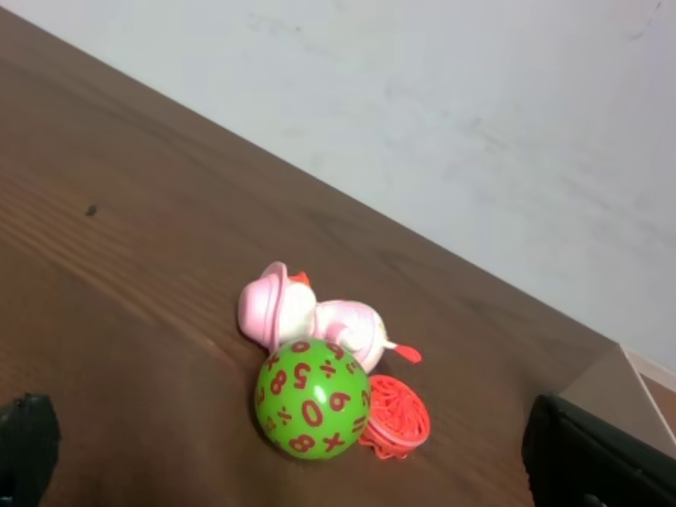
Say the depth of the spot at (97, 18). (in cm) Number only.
56.0
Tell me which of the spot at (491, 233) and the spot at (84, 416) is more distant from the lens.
spot at (491, 233)
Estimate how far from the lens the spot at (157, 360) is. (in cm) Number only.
28.8
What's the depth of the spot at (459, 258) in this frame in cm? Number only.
64.3
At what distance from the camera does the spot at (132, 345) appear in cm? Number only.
28.7
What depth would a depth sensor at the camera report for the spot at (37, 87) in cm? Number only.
45.9
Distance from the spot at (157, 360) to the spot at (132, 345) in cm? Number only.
1.8
